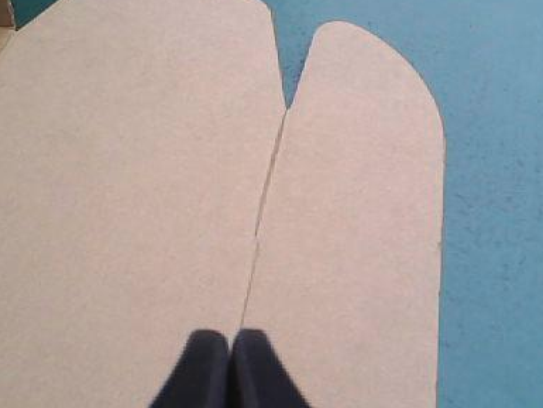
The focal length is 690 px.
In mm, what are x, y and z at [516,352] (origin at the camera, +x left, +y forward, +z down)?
(-122, 362, 74)

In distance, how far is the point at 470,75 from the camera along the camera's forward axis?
495 millimetres

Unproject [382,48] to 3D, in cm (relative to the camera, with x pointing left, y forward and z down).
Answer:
(-7.8, 49.6, -10.9)

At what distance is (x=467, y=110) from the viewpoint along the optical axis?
1.548ft

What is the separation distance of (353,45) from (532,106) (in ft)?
0.41

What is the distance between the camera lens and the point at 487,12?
1.797ft

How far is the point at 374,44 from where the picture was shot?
0.50 m

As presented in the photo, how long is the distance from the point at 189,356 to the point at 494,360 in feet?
0.93

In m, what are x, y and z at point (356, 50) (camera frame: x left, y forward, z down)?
(-0.057, 0.479, -0.105)

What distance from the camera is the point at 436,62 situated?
0.50 meters

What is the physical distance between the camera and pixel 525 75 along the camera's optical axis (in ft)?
1.65

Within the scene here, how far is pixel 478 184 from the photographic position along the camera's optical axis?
0.43 meters

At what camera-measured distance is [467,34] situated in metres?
0.53

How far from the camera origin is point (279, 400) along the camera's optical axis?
9.4 cm
